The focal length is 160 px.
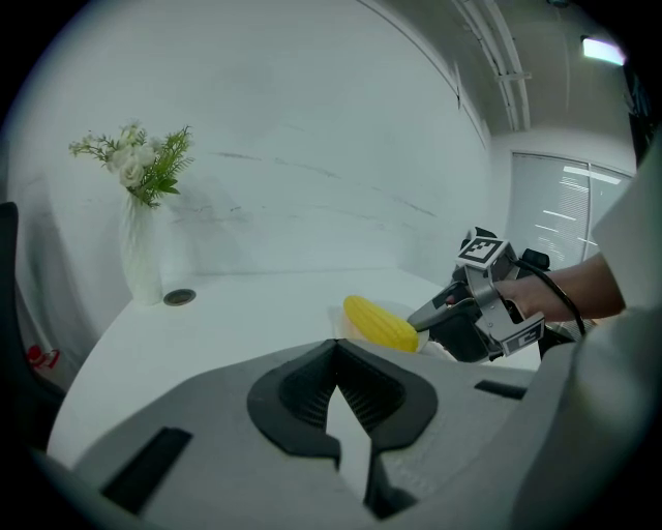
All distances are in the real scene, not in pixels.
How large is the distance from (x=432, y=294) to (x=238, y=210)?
2.162 feet

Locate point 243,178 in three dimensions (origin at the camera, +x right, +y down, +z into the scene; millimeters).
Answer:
(-234, -226, 345)

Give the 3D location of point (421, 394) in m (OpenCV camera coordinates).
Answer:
(0.035, 0.052, 0.047)

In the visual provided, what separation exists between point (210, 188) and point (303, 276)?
0.357 metres

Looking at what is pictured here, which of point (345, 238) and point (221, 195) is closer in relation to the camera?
point (221, 195)

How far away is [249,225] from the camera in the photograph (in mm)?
392

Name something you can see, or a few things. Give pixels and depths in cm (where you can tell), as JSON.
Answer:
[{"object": "corn", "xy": [381, 323], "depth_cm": 22.6}, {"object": "small round disc", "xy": [179, 297]}]

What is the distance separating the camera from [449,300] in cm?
19.6

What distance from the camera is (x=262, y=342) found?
21.2cm

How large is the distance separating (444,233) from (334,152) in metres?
0.920

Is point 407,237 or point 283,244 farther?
point 407,237

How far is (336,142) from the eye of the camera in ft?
1.395

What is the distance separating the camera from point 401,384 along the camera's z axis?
5.5 centimetres

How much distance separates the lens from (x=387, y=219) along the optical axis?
0.629 meters

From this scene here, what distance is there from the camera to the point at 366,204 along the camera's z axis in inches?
21.83

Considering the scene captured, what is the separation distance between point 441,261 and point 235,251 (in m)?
1.246

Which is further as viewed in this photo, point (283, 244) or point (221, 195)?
point (283, 244)

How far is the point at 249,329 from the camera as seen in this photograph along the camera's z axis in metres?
0.230
